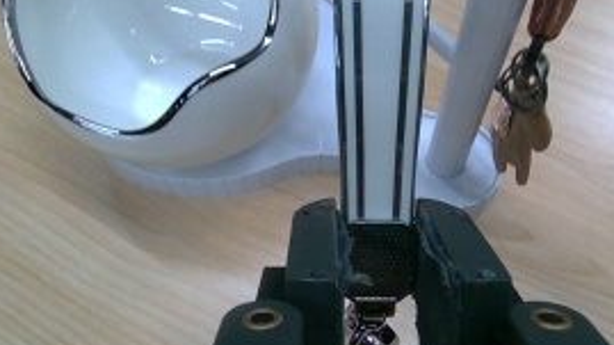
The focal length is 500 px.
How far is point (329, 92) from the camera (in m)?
0.27
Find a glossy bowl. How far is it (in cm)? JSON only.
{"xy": [160, 28], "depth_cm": 25.8}
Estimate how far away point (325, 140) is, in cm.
25.7
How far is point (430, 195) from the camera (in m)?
0.24
